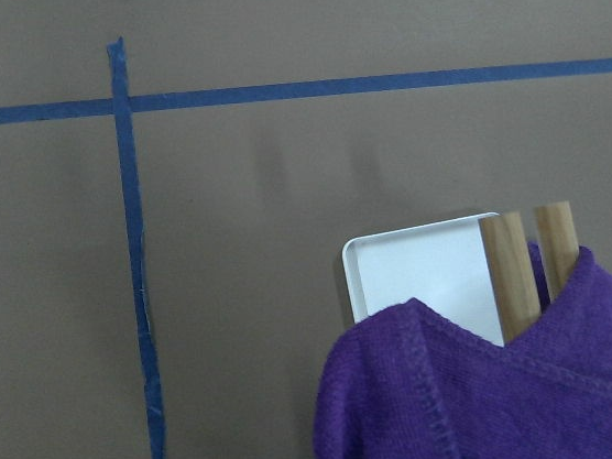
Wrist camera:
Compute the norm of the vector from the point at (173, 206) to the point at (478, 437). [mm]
I get 211 millimetres.

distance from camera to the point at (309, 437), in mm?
Maybe 311 millimetres.

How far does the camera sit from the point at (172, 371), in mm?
Around 302 millimetres.

